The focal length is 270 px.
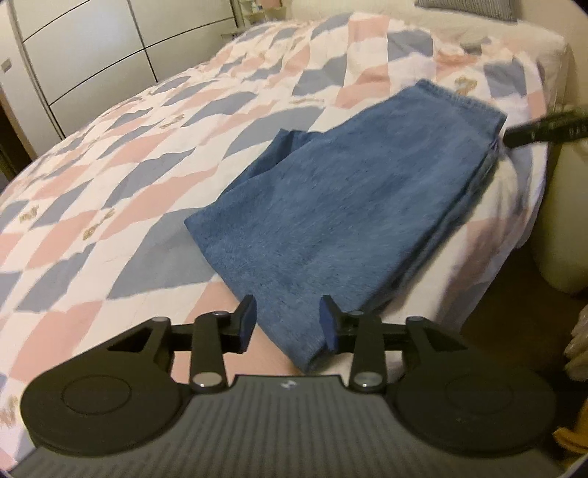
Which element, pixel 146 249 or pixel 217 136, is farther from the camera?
pixel 217 136

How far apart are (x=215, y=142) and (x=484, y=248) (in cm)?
46.3

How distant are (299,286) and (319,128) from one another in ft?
0.992

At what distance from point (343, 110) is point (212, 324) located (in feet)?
1.583

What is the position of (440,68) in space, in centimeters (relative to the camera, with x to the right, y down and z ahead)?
(35.8, -40.0, 47.9)

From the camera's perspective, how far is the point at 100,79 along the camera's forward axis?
1.429 m

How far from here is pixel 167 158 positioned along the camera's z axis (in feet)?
1.564

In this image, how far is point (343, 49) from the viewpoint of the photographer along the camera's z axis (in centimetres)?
59.8

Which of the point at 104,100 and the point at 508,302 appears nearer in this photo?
the point at 508,302

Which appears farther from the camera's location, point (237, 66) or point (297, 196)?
point (237, 66)

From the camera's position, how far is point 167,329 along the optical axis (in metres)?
0.085

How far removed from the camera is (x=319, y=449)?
3.9 cm

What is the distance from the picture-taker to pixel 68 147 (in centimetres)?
80.9

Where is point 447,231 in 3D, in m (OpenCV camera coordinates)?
(0.163, -0.005, 0.246)

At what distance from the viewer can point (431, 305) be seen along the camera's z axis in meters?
0.214

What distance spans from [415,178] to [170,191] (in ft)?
1.120

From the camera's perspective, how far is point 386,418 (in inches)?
1.79

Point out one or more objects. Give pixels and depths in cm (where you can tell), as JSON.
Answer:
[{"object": "checked quilt", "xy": [110, 191], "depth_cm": 44.6}, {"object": "pale pillow", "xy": [488, 29]}]
